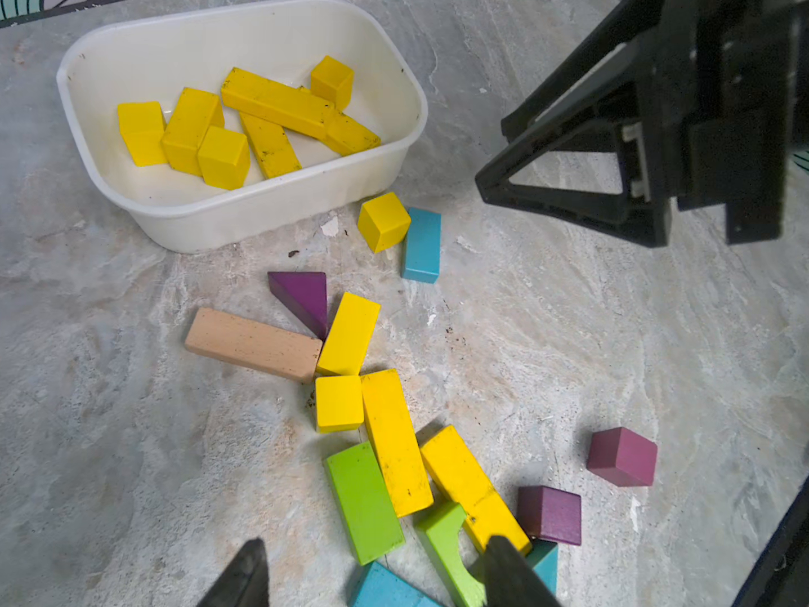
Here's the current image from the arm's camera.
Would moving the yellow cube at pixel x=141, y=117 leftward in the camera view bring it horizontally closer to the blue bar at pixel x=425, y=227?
No
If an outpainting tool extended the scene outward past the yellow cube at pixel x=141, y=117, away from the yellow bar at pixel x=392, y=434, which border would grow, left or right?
Left
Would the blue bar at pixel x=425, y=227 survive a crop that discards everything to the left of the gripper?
Yes
